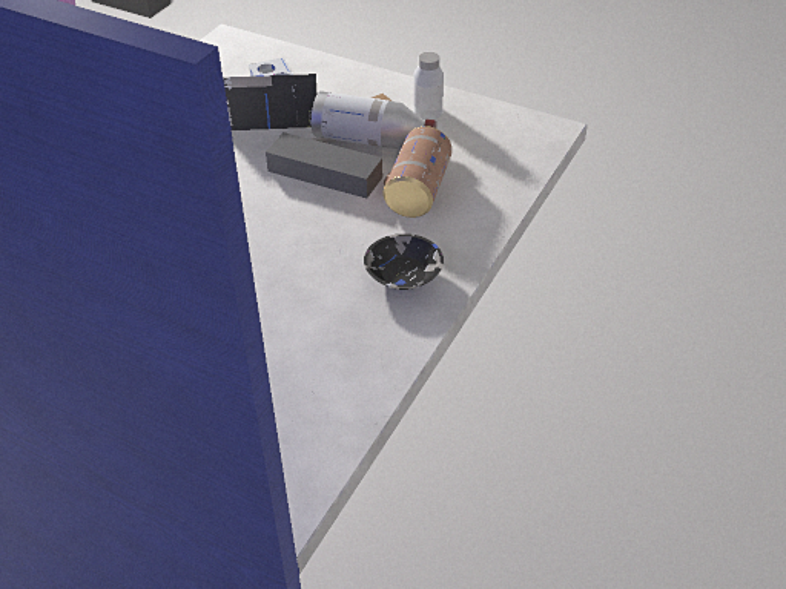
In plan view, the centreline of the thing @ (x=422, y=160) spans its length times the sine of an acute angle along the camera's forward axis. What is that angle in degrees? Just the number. 75
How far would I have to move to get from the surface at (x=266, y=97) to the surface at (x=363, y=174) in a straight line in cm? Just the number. 21.6
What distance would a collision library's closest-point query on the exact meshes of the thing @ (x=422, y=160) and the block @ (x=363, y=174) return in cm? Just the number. 2.2
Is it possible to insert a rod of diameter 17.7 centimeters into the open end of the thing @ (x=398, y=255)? no
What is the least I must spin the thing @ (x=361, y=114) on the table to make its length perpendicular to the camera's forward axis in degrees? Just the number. 15
